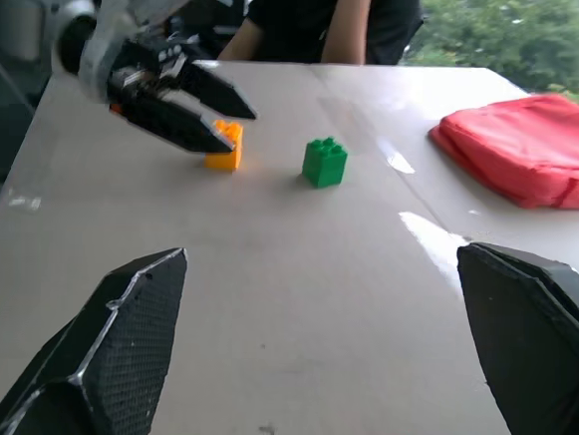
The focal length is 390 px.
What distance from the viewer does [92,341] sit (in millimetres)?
60

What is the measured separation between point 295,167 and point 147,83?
182 mm

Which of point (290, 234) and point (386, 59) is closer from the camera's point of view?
point (290, 234)

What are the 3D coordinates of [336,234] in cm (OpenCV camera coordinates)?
(4.1, 1.5, 34.5)

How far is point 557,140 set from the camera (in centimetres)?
47.8

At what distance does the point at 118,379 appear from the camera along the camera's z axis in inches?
2.53

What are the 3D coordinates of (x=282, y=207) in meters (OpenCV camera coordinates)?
(-0.006, -0.010, 0.366)

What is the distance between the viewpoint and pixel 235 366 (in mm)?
240

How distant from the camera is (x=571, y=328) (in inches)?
2.46

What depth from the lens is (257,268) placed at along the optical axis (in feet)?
0.993

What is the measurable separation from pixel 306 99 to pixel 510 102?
0.984ft

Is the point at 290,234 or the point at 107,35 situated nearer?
the point at 107,35

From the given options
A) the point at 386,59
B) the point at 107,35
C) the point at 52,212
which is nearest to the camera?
the point at 107,35

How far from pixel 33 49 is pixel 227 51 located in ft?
2.314

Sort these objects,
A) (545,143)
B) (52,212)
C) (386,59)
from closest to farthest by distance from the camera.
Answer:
1. (52,212)
2. (545,143)
3. (386,59)

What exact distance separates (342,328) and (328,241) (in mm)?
87

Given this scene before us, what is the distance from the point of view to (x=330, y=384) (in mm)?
238

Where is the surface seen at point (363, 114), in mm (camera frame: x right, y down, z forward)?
(103, -145, 549)

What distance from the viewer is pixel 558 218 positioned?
0.401 meters

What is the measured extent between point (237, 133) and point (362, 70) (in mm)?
406

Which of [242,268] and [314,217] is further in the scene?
[314,217]

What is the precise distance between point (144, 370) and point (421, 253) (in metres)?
0.300

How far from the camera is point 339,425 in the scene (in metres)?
0.219
